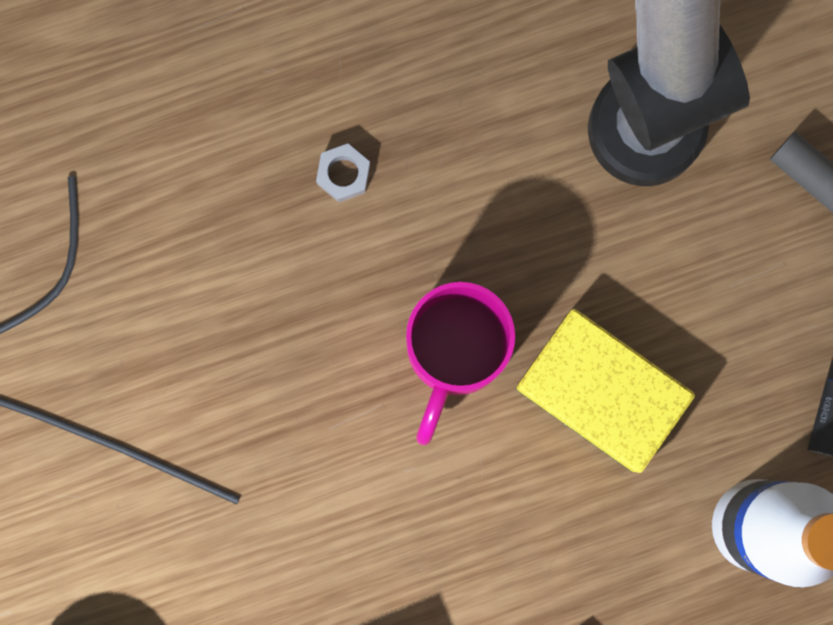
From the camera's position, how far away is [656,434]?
1.213 meters

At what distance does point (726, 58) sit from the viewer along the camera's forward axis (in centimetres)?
107.5

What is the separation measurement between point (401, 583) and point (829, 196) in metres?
0.373

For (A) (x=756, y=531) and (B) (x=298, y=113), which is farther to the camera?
(B) (x=298, y=113)

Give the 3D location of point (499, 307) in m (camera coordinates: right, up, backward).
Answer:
(0.050, 0.003, -1.171)

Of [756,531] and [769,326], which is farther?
[769,326]

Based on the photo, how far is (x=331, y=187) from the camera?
4.081 feet

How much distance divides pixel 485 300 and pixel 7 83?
1.148 feet

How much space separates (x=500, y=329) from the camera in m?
1.250

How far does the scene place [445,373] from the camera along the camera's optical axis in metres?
1.248

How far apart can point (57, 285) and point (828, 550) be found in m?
0.531

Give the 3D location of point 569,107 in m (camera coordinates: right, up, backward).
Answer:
(0.101, 0.136, -1.265)

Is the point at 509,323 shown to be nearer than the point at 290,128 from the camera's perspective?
Yes

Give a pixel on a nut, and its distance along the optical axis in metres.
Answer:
(334, 157), 1.245 metres

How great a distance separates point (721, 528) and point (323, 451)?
0.260m

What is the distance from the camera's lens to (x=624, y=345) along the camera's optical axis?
1217 millimetres

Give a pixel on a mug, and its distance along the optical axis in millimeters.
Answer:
(457,344), 1250 millimeters

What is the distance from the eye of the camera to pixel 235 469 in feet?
4.094

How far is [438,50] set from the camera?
1.268m
